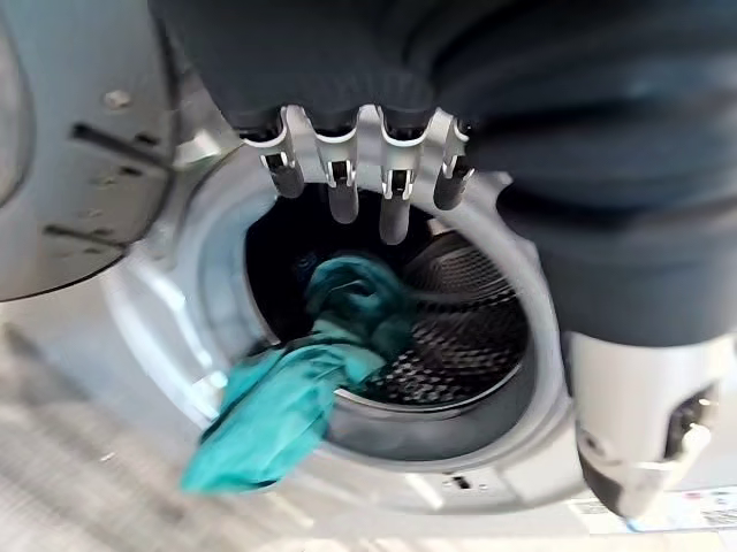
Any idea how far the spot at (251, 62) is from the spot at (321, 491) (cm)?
about 48.8 cm
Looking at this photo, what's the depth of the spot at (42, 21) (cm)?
about 14.2 cm
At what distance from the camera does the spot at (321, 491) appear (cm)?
about 45.5 cm
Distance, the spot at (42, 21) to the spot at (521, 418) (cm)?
about 37.4 cm
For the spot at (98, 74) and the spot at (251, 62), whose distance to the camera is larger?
the spot at (98, 74)
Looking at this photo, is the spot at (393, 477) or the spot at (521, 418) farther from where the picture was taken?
the spot at (393, 477)
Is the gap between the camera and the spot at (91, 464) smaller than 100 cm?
yes
